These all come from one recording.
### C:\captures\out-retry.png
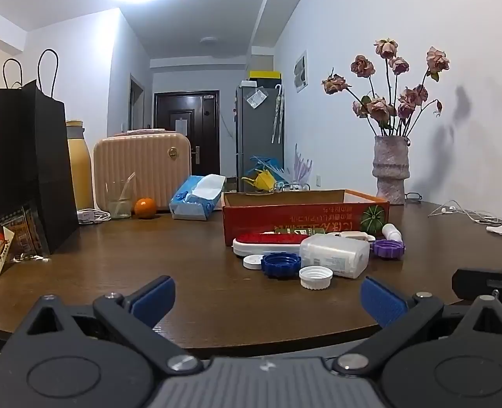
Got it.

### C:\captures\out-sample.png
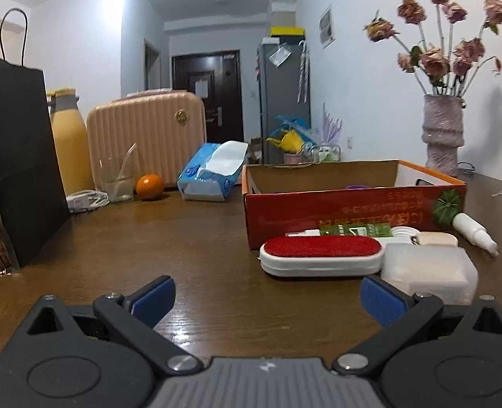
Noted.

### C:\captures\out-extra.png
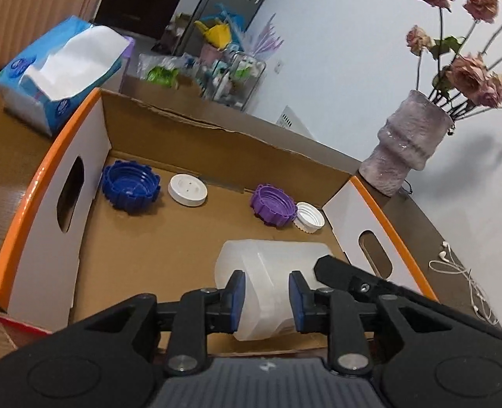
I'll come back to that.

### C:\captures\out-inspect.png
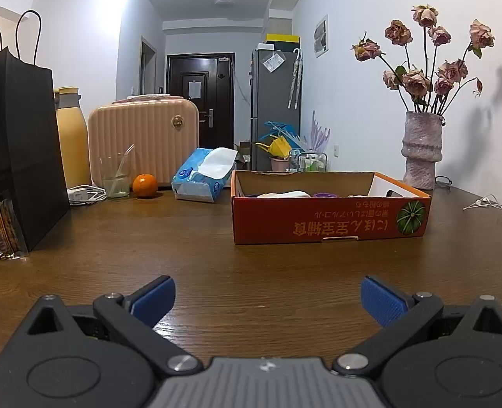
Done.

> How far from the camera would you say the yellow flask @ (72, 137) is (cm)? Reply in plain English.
It's 69.5 cm away.
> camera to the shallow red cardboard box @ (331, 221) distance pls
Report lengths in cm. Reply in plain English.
The camera is 41.2 cm from the shallow red cardboard box @ (331, 221).
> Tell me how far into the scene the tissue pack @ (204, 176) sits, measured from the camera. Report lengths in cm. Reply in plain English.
It's roughly 60.4 cm from the lens.
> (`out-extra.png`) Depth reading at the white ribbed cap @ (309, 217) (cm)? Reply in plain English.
34.3 cm or so.
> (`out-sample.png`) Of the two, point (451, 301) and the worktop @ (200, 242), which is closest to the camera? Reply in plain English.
Point (451, 301), it seems.
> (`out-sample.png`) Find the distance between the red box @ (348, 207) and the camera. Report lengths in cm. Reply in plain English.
About 34.2 cm.
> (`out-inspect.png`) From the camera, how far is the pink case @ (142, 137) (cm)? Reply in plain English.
The camera is 70.1 cm from the pink case @ (142, 137).
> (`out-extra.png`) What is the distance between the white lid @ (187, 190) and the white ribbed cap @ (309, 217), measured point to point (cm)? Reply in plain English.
They're about 14.9 cm apart.
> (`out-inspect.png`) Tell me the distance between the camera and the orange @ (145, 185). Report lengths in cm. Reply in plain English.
About 66.0 cm.
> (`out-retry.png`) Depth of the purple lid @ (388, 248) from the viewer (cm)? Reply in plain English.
Maybe 40.2 cm.
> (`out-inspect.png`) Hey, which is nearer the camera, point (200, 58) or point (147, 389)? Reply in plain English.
Pretty sure it's point (147, 389).
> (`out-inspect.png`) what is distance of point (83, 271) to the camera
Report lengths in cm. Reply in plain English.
Point (83, 271) sits about 32.8 cm away.
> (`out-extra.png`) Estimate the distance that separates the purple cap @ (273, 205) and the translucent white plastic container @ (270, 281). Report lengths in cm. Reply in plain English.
It's about 17.9 cm.
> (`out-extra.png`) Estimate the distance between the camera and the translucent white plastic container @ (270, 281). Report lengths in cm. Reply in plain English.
I'd say 14.6 cm.
